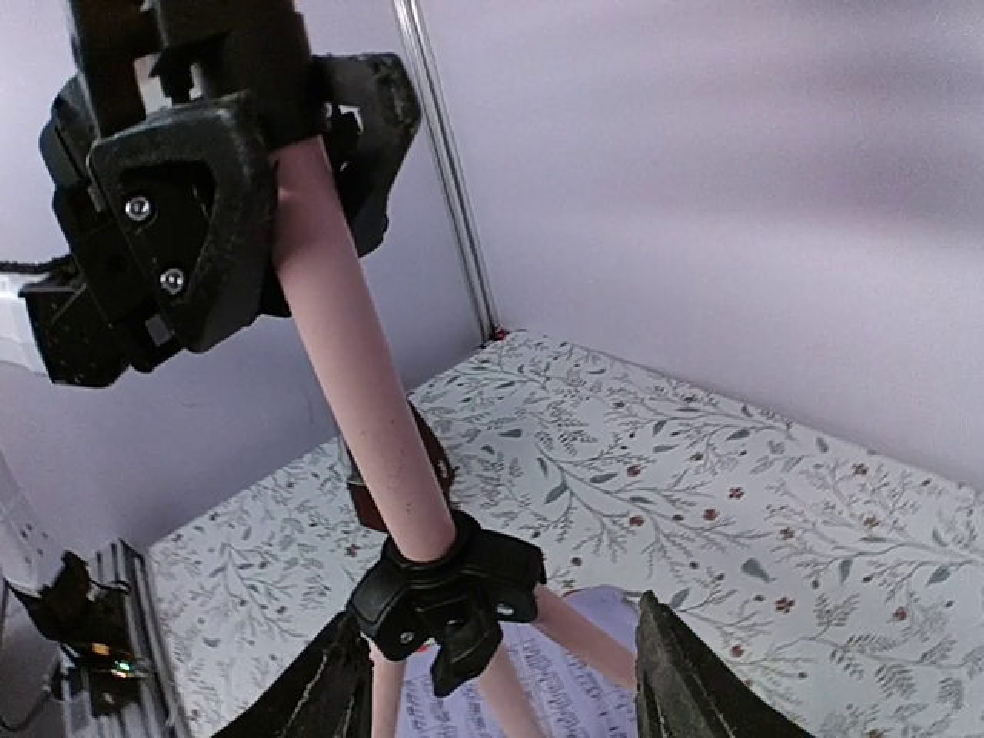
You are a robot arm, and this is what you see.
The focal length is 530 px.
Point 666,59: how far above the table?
16.1 inches
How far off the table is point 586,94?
14.9 inches
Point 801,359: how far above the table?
3.1 inches
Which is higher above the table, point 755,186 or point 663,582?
point 755,186
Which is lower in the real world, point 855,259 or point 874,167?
point 855,259
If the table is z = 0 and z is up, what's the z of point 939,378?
4.1 inches
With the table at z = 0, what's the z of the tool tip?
12.2 inches
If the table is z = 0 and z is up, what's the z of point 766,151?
12.1 inches
